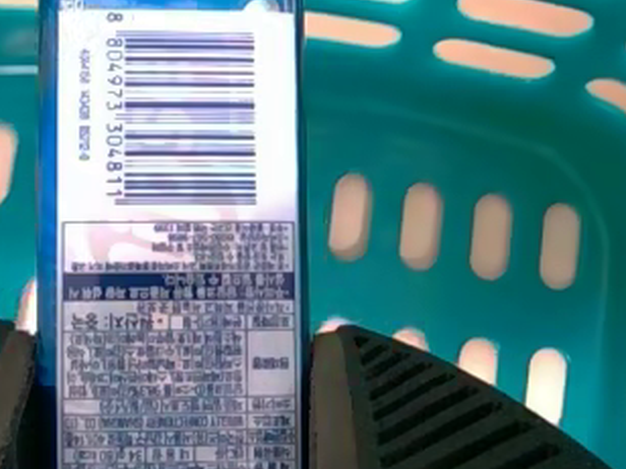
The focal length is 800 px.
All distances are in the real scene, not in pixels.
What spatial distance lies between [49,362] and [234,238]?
3.2cm

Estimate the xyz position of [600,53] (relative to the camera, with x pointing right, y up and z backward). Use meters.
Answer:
(0.059, 0.037, -0.171)

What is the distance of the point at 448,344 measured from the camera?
0.20m

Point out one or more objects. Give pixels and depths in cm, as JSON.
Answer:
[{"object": "white barcode label", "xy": [173, 208], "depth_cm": 11.5}]

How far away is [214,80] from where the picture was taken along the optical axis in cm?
11.7

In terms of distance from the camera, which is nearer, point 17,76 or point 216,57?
point 216,57

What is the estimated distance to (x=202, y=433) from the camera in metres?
0.11

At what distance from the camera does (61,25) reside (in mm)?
114

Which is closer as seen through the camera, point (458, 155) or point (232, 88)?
point (232, 88)

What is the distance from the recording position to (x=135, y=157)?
0.12 m

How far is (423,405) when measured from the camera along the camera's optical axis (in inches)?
4.04

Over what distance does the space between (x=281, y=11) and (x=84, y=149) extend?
3.6 cm

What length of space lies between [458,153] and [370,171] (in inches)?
0.90

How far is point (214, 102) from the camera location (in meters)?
0.12

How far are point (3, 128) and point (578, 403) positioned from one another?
0.16 meters

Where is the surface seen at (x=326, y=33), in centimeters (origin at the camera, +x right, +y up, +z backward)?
(0.3, 4.5, -18.4)

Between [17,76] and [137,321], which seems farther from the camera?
[17,76]

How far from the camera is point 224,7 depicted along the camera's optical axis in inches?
4.66
